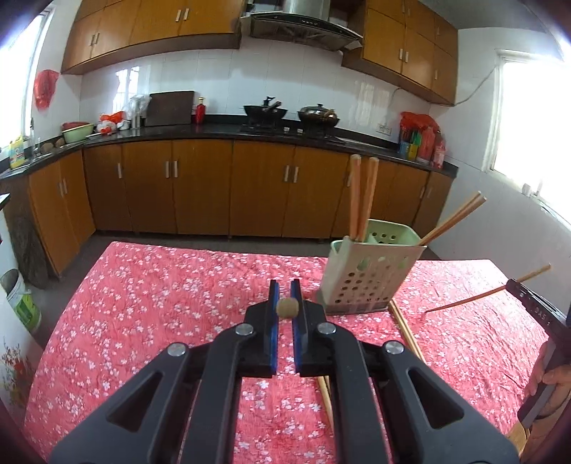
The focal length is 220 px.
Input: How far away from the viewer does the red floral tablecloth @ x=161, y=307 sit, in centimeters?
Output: 28.3
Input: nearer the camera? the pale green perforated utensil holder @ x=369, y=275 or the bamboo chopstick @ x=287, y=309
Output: bamboo chopstick
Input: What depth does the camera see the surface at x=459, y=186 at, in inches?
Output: 59.8
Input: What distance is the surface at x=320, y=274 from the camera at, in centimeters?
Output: 41.3
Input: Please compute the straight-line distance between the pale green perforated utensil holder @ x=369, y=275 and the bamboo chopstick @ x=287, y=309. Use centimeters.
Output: 23.7
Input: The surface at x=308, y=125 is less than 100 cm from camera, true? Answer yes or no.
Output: No
